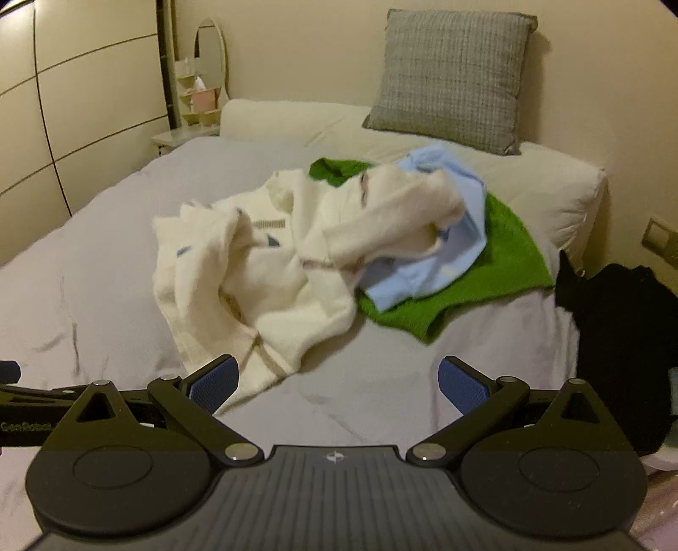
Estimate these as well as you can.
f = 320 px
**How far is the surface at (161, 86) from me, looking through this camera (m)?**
1.464 m, roughly.

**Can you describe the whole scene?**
A bedroom is seen from behind a black gripper, with a pile of cream, blue and green clothes or fabric lying on a bed with a pale grey cover. A cushion leans on the cream headboard against the wall. A pale cupboard and a small table with a mirror stand at the back left.

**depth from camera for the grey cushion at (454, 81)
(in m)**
Somewhere near 0.576 m.

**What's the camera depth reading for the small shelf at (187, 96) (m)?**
The small shelf at (187, 96) sits about 1.479 m away.

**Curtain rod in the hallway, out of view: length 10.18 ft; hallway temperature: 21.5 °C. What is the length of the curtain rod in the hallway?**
The curtain rod in the hallway is 10.18 ft long.

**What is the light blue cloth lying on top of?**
The light blue cloth is lying on top of the green knitted item.

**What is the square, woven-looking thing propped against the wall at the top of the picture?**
A grey cushion

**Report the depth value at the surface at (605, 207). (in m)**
I'd estimate 0.599 m.

